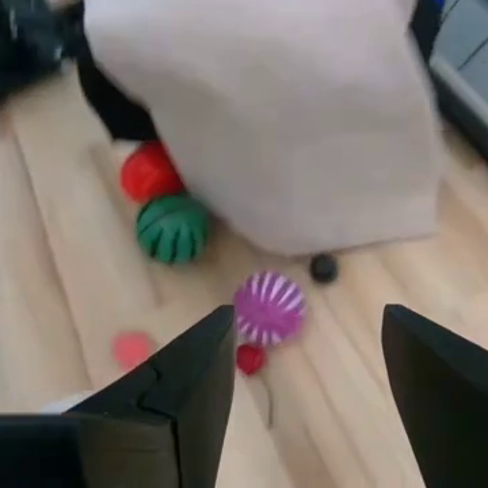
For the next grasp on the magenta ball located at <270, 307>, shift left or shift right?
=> To reach the magenta ball located at <270, 307>, the hand has to go left.
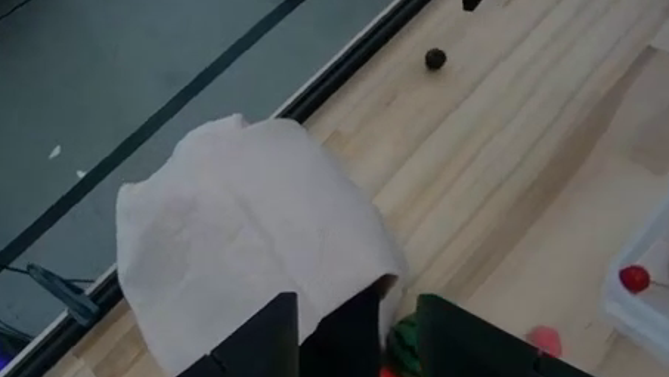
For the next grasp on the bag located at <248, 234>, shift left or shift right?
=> To reach the bag located at <248, 234>, the hand has to go left.
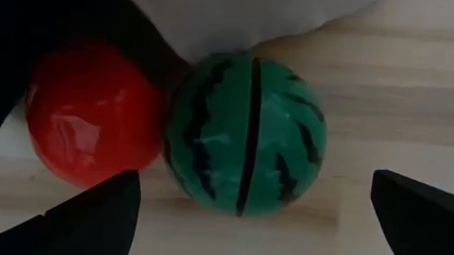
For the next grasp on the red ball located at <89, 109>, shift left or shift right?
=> To reach the red ball located at <89, 109>, the hand has to go left.
